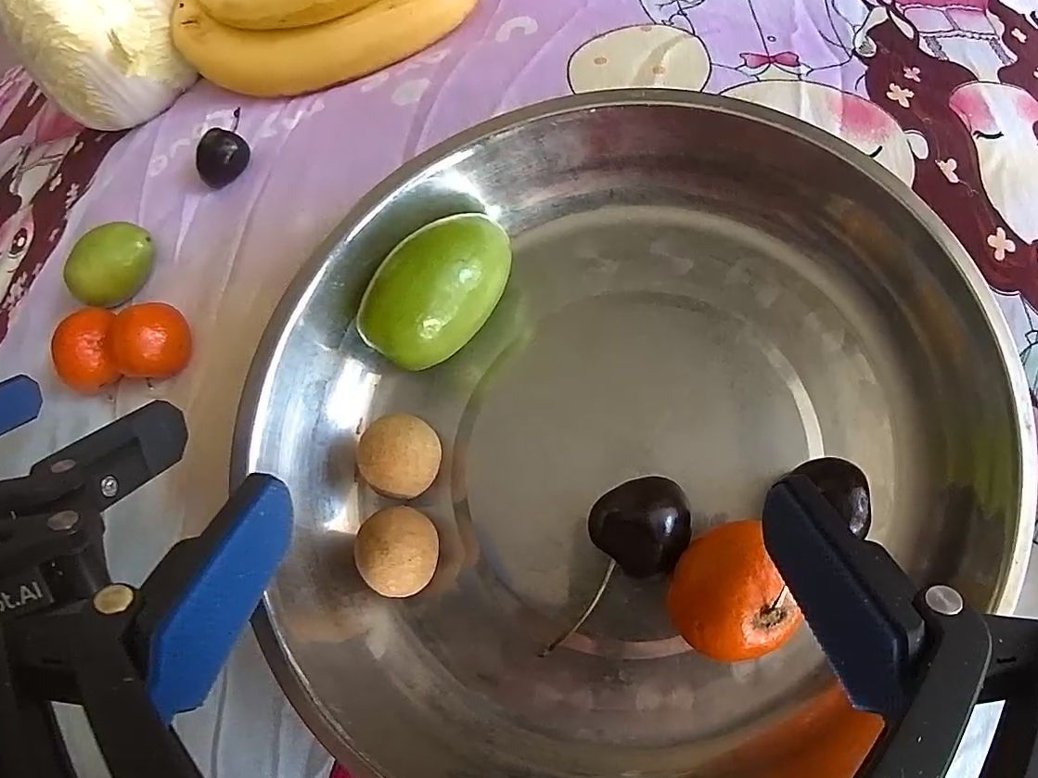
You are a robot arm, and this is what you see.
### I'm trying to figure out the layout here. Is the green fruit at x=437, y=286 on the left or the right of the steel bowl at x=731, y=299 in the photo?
left

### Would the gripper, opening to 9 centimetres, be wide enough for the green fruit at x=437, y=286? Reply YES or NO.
YES

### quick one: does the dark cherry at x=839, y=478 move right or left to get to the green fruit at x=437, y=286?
left

